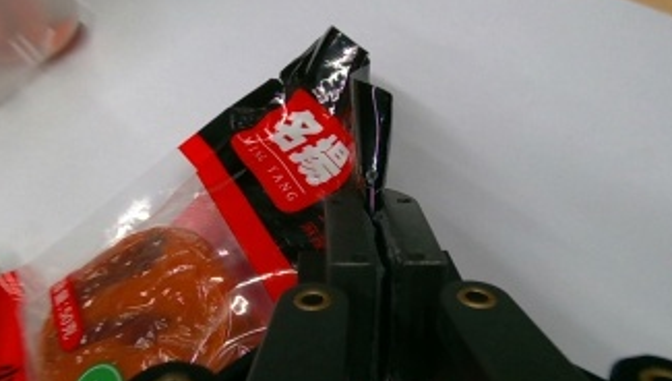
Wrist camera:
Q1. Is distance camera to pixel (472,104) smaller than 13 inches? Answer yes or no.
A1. Yes

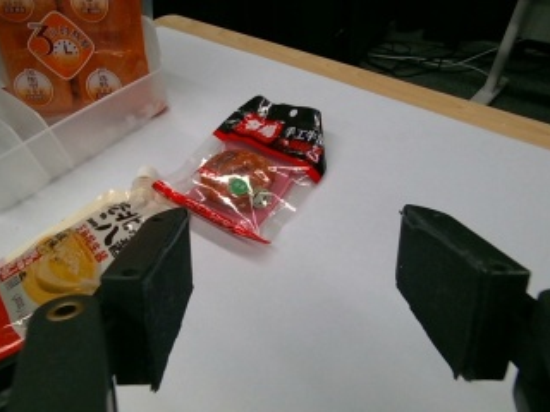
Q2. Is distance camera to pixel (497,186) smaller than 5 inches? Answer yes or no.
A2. No

